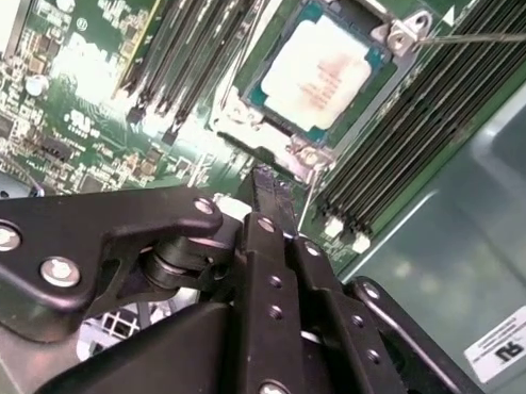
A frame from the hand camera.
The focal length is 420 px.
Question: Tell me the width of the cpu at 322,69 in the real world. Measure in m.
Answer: 0.043 m

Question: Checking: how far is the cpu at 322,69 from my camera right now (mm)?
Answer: 204 mm

